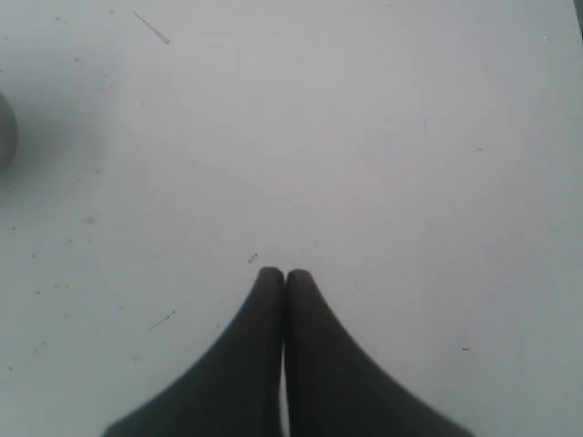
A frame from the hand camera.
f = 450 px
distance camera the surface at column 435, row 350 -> The depth is 28.8 cm.
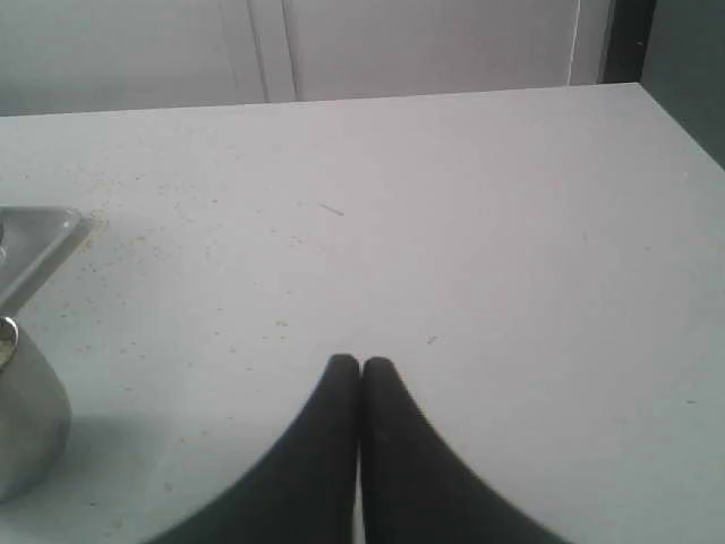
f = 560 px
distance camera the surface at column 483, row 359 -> The depth is 35.7 cm.
